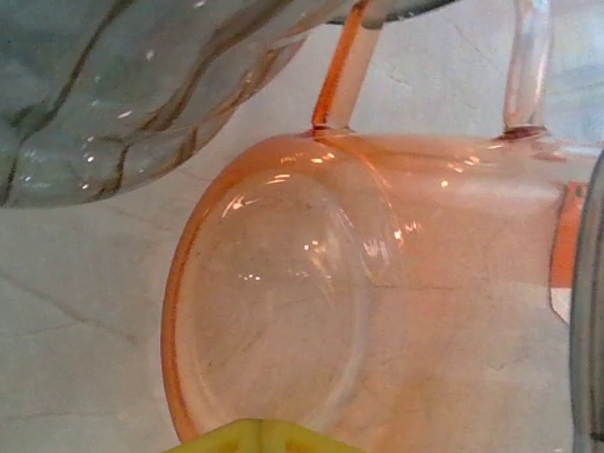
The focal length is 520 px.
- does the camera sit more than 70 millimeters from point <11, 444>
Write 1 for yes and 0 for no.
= 1
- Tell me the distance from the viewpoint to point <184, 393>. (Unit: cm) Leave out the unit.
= 12.1
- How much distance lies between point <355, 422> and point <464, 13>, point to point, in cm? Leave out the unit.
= 19.4
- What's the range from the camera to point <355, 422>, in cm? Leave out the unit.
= 17.4
